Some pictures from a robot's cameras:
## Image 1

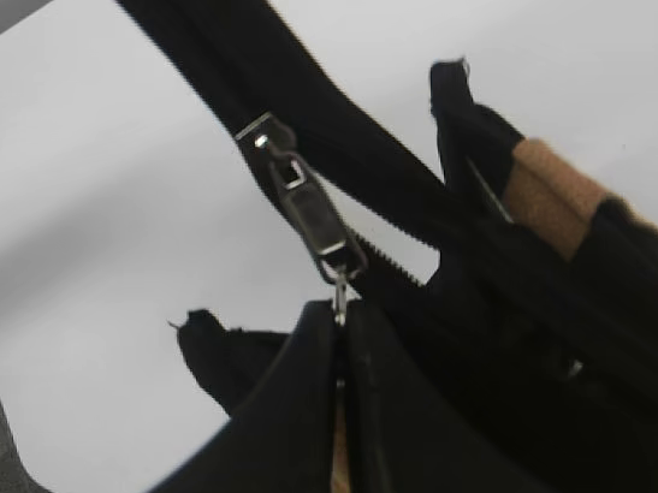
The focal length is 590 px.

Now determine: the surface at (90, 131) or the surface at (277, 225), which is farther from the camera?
The surface at (90, 131).
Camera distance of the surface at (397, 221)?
11.6 cm.
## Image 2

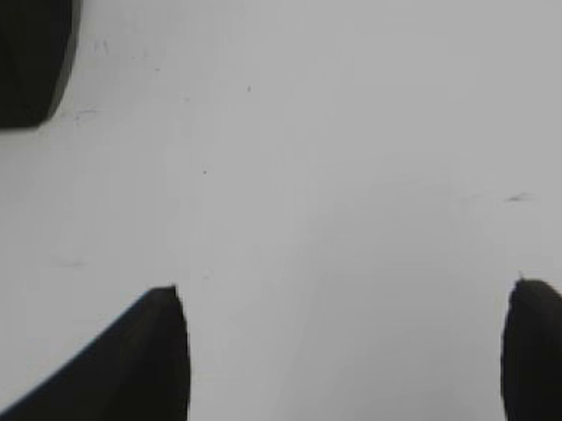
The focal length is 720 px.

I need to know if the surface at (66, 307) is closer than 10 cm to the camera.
No.
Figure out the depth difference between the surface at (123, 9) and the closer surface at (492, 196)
7.0 cm.
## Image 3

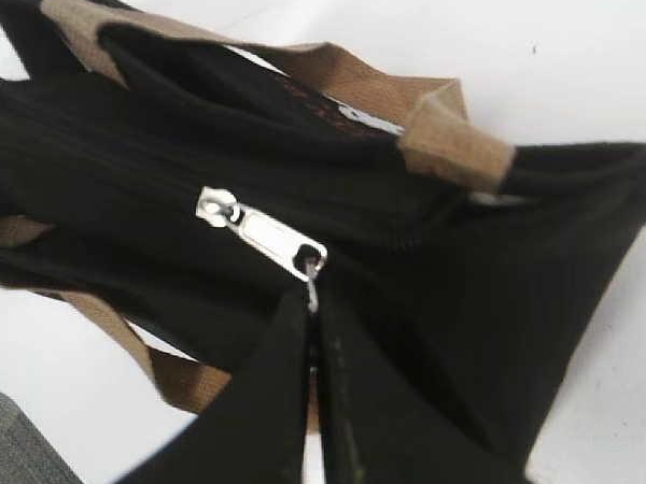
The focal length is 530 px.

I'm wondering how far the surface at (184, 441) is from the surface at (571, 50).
28.0 cm.
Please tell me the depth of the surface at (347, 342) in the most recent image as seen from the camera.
9.5 cm.
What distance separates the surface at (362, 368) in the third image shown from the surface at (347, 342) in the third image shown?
0.9 cm.
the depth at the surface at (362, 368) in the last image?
8.7 cm.
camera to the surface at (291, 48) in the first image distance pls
9.7 cm.
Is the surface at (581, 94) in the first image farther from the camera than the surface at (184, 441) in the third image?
Yes.
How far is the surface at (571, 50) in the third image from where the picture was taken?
27.2 cm.
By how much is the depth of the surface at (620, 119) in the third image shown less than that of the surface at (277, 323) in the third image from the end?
6.0 cm.
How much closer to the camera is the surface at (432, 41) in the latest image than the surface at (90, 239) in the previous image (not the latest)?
6.0 cm.
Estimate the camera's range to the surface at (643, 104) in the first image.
30.8 cm.
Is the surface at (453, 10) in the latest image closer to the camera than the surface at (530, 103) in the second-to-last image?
Yes.
